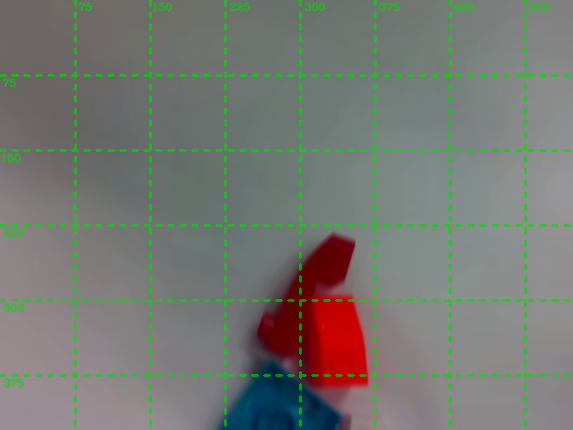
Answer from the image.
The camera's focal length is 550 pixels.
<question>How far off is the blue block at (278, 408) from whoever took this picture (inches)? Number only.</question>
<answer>7.4</answer>
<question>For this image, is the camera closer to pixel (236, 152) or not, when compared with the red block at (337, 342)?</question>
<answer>No</answer>
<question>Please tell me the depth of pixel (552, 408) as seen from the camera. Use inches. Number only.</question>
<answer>8.3</answer>
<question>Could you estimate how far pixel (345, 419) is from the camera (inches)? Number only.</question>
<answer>7.6</answer>
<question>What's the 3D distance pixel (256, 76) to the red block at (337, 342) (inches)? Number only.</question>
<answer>4.5</answer>
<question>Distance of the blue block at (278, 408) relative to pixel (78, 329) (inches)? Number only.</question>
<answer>2.9</answer>
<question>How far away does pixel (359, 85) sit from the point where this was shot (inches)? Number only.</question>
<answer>9.4</answer>
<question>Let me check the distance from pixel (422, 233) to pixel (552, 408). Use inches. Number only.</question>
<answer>3.2</answer>
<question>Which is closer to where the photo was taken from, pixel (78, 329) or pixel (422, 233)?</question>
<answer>pixel (78, 329)</answer>
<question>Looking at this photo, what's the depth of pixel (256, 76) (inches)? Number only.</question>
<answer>9.1</answer>
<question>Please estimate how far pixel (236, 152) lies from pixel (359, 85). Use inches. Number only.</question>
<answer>2.5</answer>
